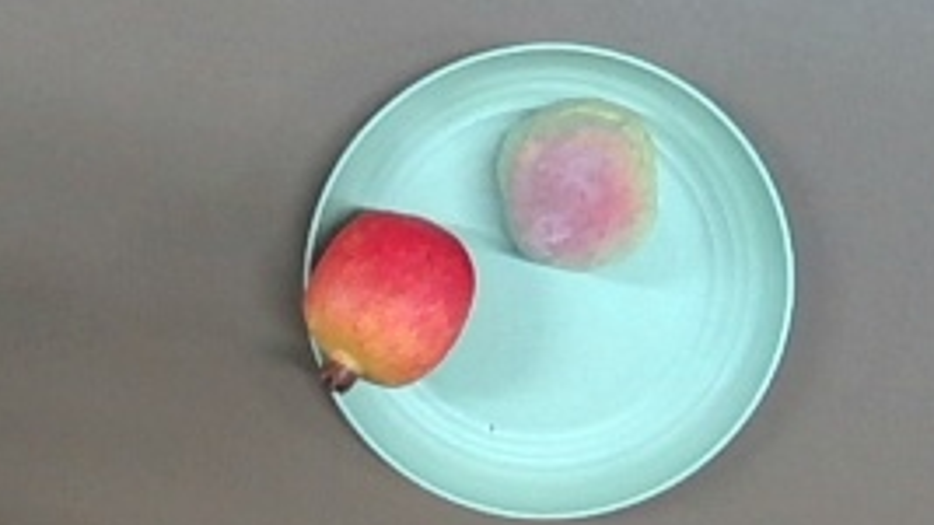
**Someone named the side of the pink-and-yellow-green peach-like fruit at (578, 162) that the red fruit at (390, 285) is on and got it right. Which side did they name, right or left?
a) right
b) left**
b)

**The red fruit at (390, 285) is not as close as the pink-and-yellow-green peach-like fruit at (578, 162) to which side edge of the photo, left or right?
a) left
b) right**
b)

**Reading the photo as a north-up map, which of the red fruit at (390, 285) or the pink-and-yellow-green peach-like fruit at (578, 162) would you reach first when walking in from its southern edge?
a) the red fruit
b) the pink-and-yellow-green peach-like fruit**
a)

